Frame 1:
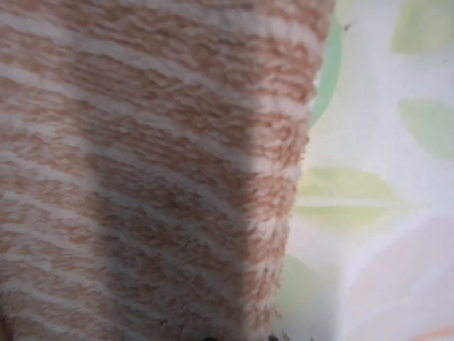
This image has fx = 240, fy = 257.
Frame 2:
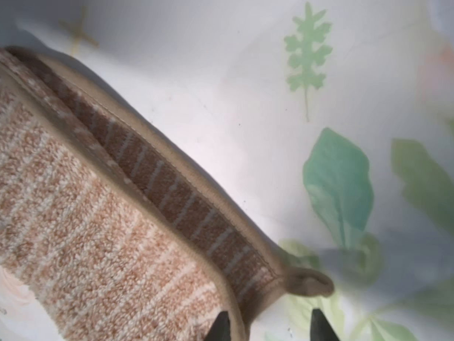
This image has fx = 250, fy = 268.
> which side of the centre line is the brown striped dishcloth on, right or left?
left
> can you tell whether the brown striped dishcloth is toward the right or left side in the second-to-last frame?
left
